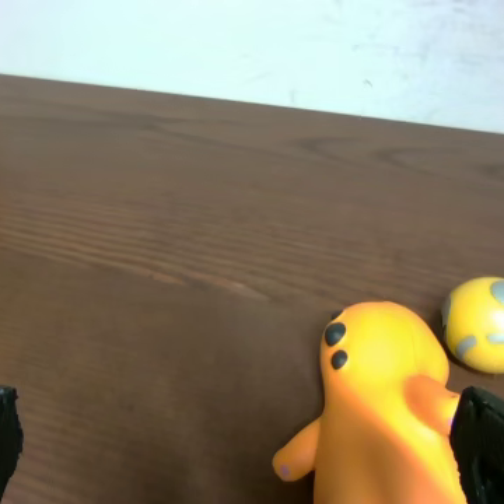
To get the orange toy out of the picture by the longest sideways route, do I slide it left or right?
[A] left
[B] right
A
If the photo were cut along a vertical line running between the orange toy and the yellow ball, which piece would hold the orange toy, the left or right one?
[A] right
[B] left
B
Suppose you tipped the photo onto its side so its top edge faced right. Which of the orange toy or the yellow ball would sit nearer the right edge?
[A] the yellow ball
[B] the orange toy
A
